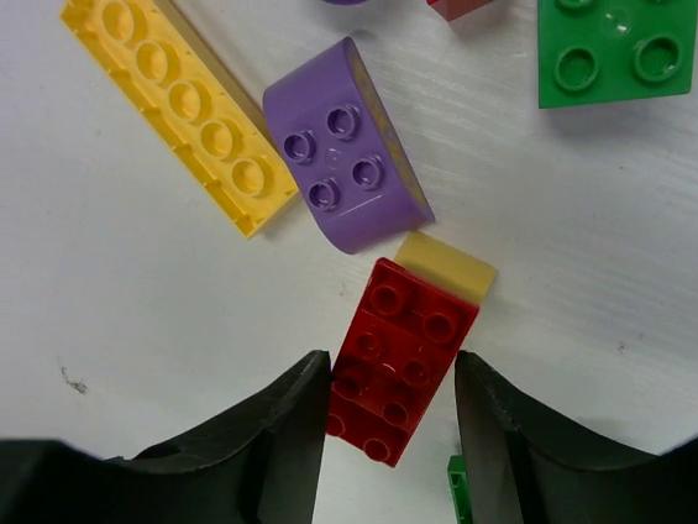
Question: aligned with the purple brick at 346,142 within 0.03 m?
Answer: No

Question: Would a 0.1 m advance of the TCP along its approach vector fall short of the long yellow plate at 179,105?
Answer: No

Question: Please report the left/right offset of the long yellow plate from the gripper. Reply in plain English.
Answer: Roughly 0.072 m left for the long yellow plate.

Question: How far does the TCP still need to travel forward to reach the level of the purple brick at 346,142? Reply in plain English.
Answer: The purple brick at 346,142: 0.045 m.

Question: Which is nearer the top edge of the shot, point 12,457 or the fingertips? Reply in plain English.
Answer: The fingertips are closer to the top edge than point 12,457.

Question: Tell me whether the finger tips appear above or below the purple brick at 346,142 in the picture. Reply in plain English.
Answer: The finger tips appear below the purple brick at 346,142 in the picture.

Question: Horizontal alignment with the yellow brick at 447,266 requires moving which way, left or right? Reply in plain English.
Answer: Right, I think.

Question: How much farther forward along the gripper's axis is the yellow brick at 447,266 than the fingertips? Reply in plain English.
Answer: About 0.027 m, forward only.

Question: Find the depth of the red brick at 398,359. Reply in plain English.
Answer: Close to 0.142 m.

